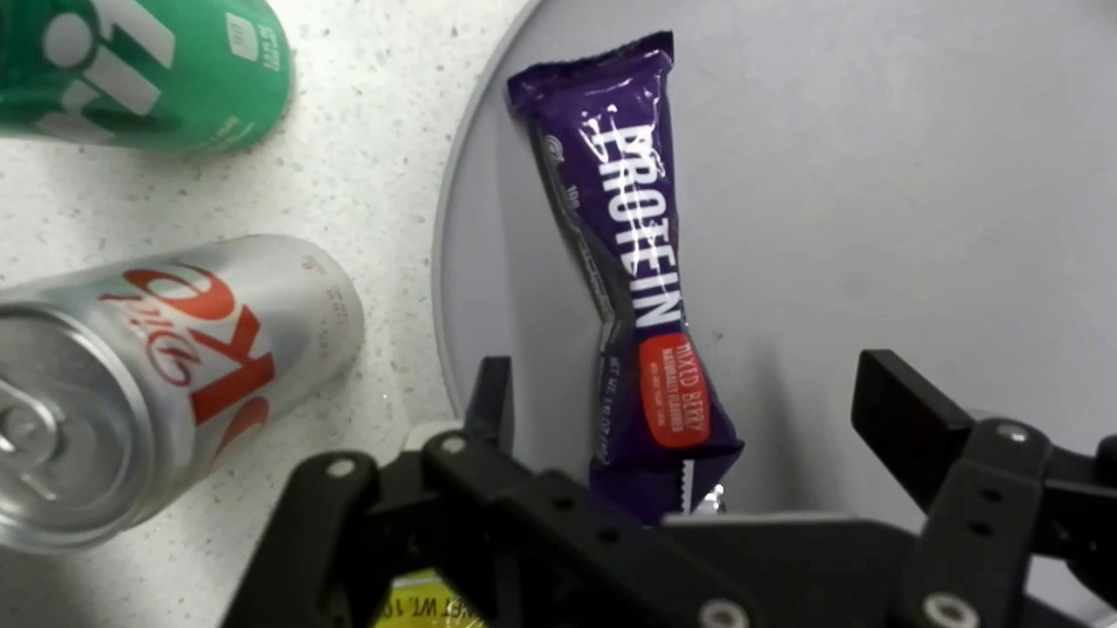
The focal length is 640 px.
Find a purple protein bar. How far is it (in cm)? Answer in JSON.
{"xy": [633, 218], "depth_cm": 17.7}
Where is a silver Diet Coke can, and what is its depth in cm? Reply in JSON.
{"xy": [201, 349], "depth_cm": 13.9}
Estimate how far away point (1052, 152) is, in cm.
18.9
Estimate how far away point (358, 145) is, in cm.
21.2
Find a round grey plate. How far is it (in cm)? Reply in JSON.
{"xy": [872, 218], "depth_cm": 19.7}
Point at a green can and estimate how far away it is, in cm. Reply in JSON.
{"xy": [174, 74], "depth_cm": 15.2}
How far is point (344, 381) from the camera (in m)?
0.231
